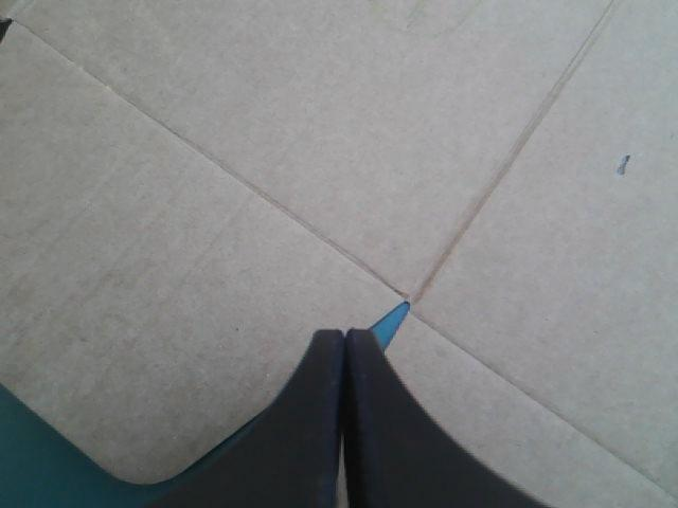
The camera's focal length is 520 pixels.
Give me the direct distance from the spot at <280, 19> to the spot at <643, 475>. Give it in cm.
20
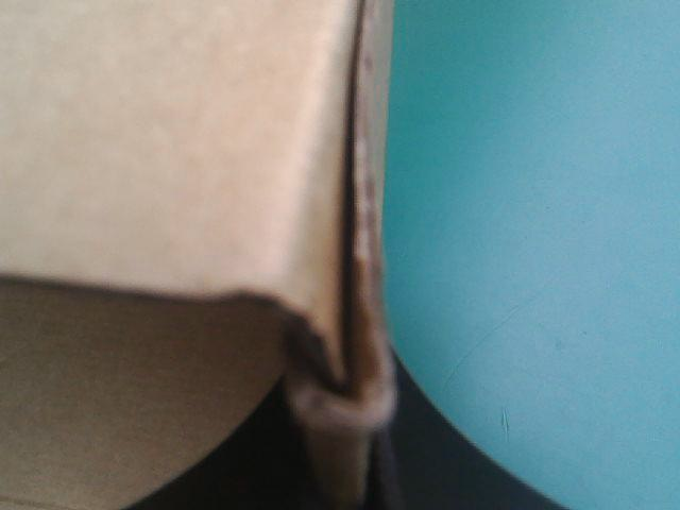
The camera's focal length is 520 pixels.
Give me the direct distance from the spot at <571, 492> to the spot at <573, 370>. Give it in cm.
4
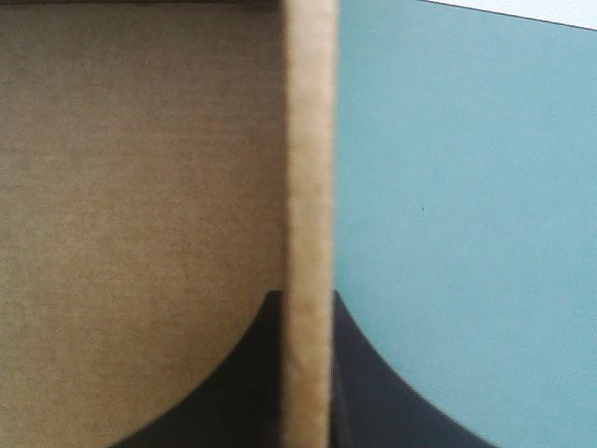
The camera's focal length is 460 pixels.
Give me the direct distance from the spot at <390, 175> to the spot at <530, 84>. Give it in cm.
16
